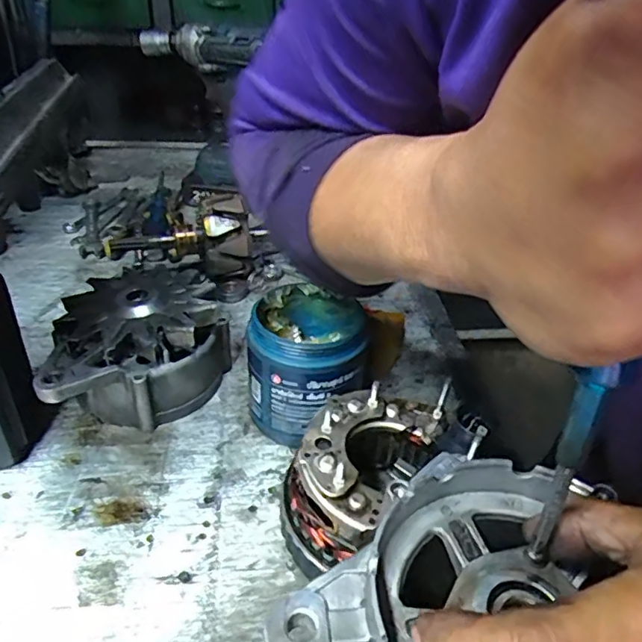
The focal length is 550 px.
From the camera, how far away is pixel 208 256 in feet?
1.92

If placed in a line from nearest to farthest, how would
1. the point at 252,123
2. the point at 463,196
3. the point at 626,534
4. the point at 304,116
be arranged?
the point at 463,196 < the point at 626,534 < the point at 304,116 < the point at 252,123

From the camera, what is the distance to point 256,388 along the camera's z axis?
0.42m

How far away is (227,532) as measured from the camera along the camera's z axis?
0.37 meters

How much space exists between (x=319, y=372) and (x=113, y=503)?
0.17 meters

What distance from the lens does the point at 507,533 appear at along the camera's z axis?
268 mm

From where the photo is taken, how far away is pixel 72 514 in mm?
379

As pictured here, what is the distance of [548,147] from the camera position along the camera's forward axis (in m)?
0.13

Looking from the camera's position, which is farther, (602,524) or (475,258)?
(602,524)

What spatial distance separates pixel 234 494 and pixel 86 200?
0.55 metres

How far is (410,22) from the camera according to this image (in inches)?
8.17

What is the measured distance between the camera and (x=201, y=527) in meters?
0.38

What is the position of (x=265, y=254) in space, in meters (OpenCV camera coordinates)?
(-0.070, -0.084, 0.690)

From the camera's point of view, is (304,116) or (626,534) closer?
(626,534)

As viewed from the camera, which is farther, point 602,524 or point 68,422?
point 68,422

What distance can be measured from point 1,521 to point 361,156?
1.103 feet

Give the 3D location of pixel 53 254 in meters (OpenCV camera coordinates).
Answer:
(-0.325, -0.081, 0.669)

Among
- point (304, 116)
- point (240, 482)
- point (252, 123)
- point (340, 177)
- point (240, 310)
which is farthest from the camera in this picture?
point (240, 310)

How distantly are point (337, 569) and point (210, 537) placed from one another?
0.559 ft

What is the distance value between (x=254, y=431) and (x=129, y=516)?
0.371 ft

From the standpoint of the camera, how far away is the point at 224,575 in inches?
13.74

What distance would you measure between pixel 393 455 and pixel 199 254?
0.32 meters

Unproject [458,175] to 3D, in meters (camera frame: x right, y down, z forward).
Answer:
(0.045, -0.047, 0.179)
